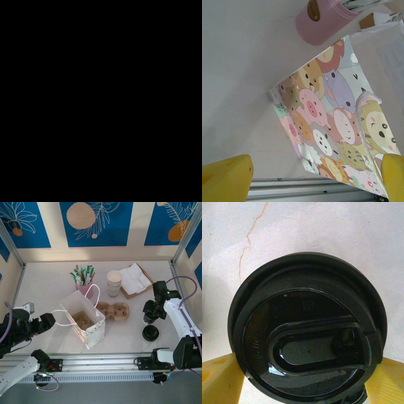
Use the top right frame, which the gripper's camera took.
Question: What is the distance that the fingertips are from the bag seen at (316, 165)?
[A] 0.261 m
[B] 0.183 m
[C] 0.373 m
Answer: A

